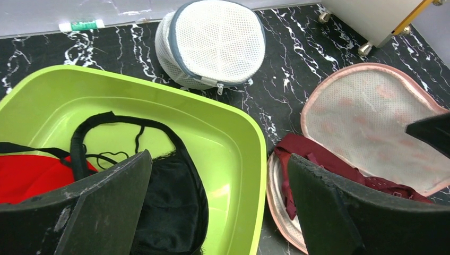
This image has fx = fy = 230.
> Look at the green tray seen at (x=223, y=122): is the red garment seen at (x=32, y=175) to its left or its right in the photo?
left
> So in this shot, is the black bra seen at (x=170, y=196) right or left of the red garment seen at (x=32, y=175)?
right
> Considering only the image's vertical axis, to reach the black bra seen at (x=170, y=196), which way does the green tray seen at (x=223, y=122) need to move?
down
